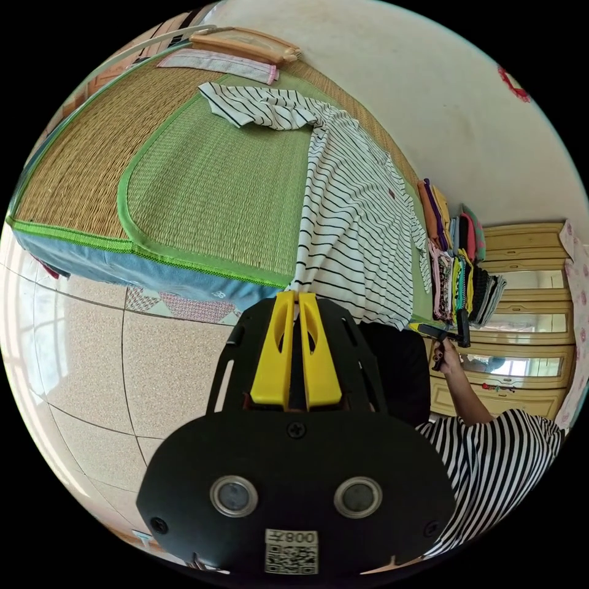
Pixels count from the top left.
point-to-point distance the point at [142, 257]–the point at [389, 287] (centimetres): 74.7
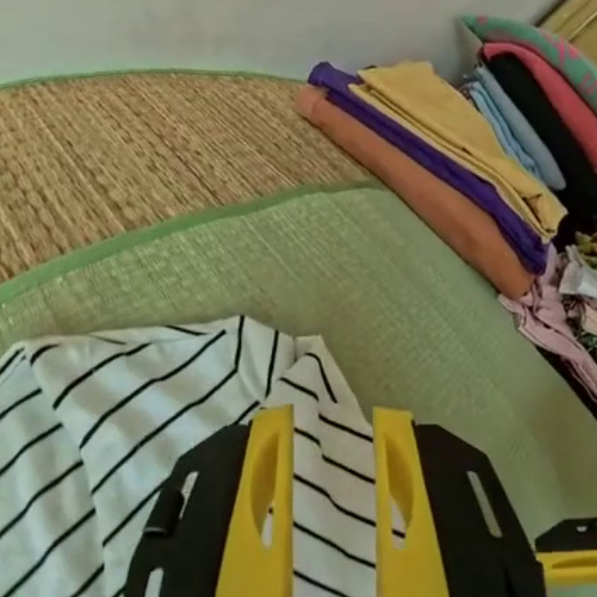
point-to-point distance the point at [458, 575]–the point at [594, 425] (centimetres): 80.5
